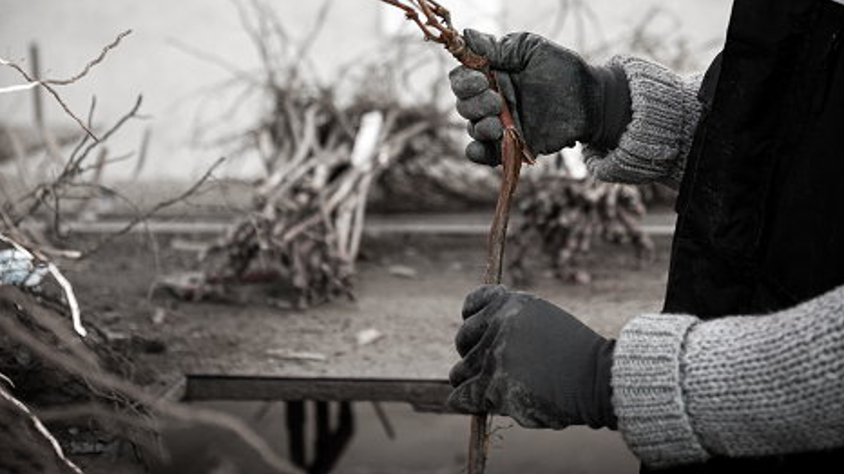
- Judging from the image, how far is the glove cuff at pixel <613, 105> from the gray work glove at pixel <538, 96>, in millimeters? No need to be exact. Return JSON.
- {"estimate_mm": 59}
- Depth ordering question: the gray knit sweater sleeve at pixel <651, 127> in front of the ribbed knit cuff at pixel <654, 391> relative to the camera? Return JSON.
- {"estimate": false}
- Depth to the glove cuff at pixel <613, 105>, please. [millimeters] No need to be exact. Return JSON.
- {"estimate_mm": 860}
- What distance is the gray work glove at pixel <538, 96> from the camera at, in millimeters? No need to be exact. Return JSON.
- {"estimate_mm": 864}
- Along the viewing direction, how far away is pixel <640, 132>, in millimeters? No need to be exact. Return JSON.
- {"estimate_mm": 828}
